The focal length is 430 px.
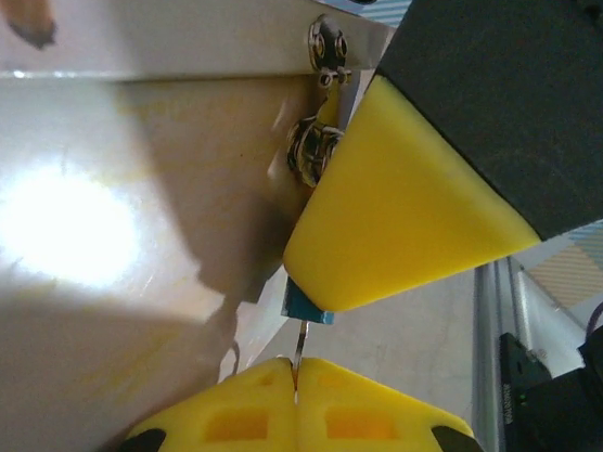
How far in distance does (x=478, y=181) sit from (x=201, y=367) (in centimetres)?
5.8

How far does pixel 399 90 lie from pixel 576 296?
70.9cm

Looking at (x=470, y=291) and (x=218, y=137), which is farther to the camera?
(x=470, y=291)

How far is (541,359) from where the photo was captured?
48.0 cm

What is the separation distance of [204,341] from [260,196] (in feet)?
0.096

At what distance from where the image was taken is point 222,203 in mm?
73

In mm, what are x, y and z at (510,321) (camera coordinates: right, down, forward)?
(243, 111, 499)

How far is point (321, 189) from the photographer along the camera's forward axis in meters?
0.074

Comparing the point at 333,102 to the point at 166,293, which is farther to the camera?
the point at 333,102

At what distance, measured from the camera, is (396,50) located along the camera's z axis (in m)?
0.062

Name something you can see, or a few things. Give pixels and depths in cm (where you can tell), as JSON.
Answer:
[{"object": "thin silver key", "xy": [298, 348]}, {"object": "tiny padlock", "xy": [308, 307], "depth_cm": 8.8}]

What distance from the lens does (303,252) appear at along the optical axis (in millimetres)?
81

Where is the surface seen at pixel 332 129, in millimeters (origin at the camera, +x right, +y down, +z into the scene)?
(7, -20, 90)

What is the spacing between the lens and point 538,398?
0.362 m

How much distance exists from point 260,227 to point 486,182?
1.69 inches

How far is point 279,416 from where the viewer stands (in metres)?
0.067

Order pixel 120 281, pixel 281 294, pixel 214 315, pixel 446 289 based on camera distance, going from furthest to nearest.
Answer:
pixel 446 289 → pixel 281 294 → pixel 214 315 → pixel 120 281

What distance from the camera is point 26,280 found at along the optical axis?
0.150ft
